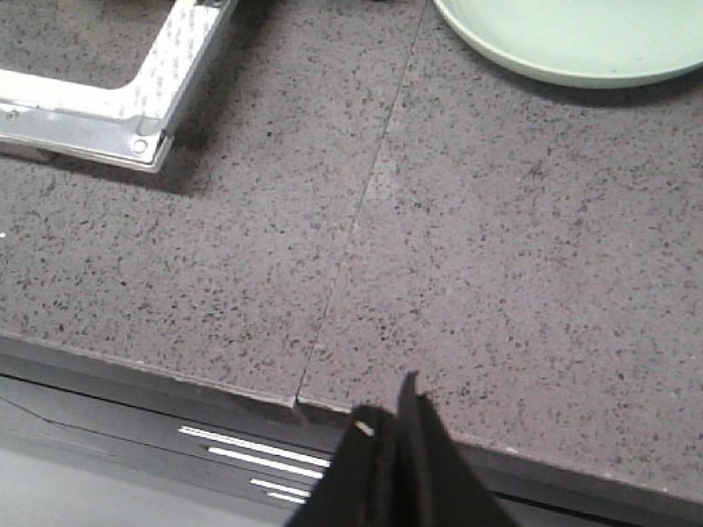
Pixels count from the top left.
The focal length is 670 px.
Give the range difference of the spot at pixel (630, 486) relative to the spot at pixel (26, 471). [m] -0.838
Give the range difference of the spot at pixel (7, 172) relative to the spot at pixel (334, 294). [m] 0.055
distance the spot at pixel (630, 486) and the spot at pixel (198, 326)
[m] 0.203
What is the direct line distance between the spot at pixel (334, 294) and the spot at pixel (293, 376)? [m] 0.044
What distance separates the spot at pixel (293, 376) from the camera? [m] 0.305
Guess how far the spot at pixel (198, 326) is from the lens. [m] 0.321
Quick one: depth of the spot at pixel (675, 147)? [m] 0.341
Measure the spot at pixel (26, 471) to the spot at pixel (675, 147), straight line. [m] 1.103
